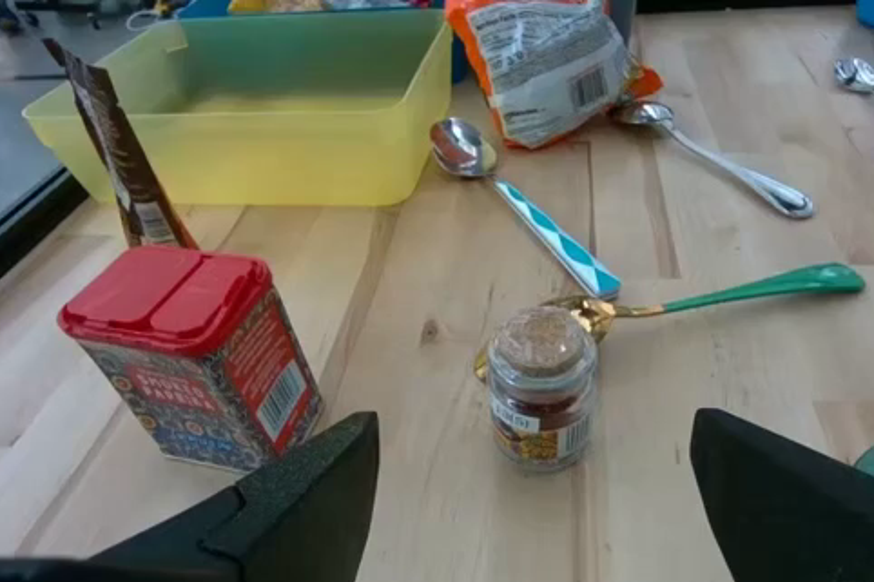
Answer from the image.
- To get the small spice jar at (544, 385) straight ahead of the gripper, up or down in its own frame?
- Down
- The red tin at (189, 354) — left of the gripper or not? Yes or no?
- Yes
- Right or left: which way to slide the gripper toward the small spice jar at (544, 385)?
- Right
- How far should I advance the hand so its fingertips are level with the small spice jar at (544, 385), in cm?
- 8.6 centimetres
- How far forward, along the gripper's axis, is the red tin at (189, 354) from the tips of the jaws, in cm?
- 7.8 centimetres
